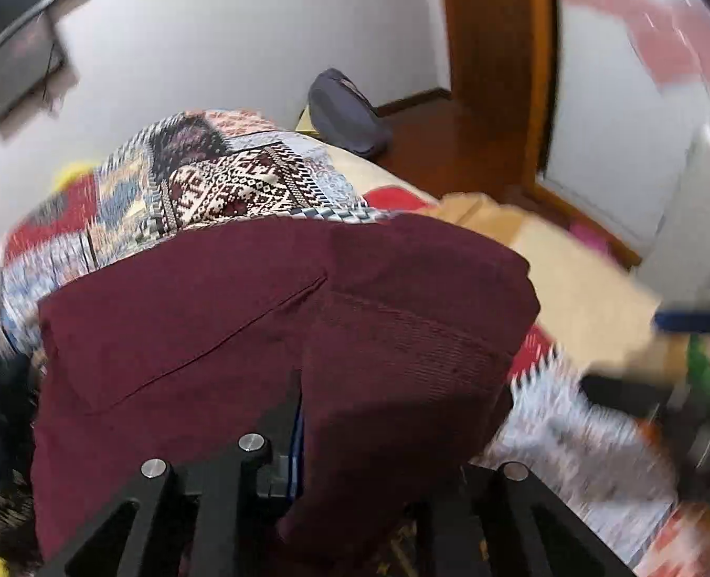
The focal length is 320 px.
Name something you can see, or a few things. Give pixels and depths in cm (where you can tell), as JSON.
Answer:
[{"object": "patterned bedspread", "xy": [242, 179], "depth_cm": 44.8}, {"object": "maroon garment", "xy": [283, 343]}]

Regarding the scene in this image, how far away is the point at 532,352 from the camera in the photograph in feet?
0.68

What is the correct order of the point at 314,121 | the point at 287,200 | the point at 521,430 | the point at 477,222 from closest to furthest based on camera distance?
the point at 521,430 → the point at 477,222 → the point at 287,200 → the point at 314,121

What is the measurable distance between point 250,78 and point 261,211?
3.712 ft

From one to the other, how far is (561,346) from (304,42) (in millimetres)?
1566

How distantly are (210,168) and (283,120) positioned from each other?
1124 millimetres

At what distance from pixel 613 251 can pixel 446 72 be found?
1511 mm

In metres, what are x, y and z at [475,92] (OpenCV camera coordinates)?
(0.741, -1.194, 1.606)

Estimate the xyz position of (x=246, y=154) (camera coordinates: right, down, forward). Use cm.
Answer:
(-17.6, -22.4, 48.3)

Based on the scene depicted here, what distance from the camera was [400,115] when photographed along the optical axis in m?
1.68

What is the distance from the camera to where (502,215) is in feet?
1.08

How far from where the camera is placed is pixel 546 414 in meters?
0.17

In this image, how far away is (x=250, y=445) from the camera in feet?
0.22

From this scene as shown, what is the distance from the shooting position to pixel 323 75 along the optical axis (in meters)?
1.25

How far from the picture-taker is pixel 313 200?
443 mm

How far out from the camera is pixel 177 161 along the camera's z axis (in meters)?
0.45

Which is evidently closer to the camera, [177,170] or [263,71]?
[177,170]

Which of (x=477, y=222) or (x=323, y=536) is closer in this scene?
(x=323, y=536)
